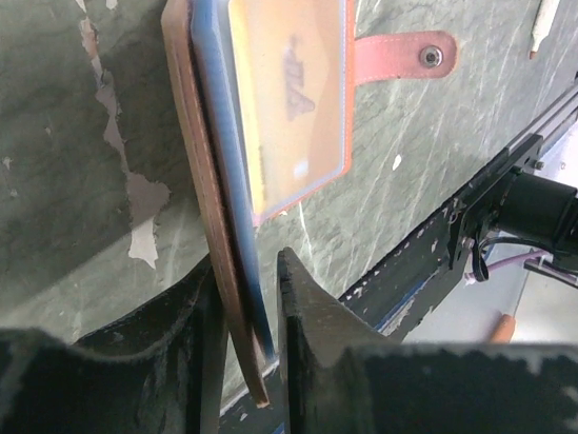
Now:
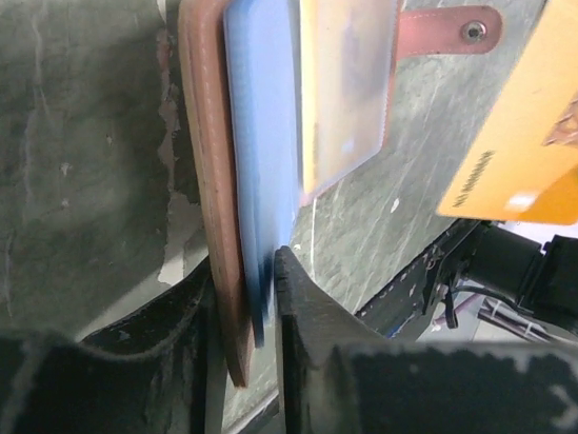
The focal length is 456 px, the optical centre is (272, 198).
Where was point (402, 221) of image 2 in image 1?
[409, 177]
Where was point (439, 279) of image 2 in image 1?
[464, 233]
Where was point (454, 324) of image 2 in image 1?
[483, 278]
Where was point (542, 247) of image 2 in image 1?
out of view
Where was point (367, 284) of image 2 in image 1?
[377, 244]
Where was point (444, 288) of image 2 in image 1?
[470, 241]
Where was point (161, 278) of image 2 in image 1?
[132, 254]
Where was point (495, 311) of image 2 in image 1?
[542, 260]
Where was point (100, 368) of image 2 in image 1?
on the gripper
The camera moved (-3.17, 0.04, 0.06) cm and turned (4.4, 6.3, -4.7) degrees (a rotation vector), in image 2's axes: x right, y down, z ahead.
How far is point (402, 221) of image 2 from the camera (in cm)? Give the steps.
In image 1: (409, 177)
Lens distortion: small
With the camera's turn undone = (409, 177) rotated by (-4.4, -6.3, 4.7) degrees = (356, 221)
Disparity in x = 356 − 402 = -46 px
Pixels from centre = 356 − 272 = 84 px
Depth = (focal length × move right − pixels from centre × move ahead) ÷ disparity = (456 × (-3.17) − 84 × 0.06) ÷ (-46) = (-1445.52 − 5.04) ÷ (-46) = -1450.56 ÷ (-46) = 31.5 cm
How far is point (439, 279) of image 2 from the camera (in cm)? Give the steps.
In image 1: (464, 233)
Lens distortion: small
With the camera's turn undone = (464, 233) rotated by (-4.4, -6.3, 4.7) degrees = (404, 280)
Disparity in x = 404 − 439 = -35 px
Pixels from centre = 404 − 272 = 132 px
Depth = (focal length × move right − pixels from centre × move ahead) ÷ disparity = (456 × (-3.17) − 132 × 0.06) ÷ (-35) = (-1445.52 − 7.92) ÷ (-35) = -1453.44 ÷ (-35) = 41.5 cm
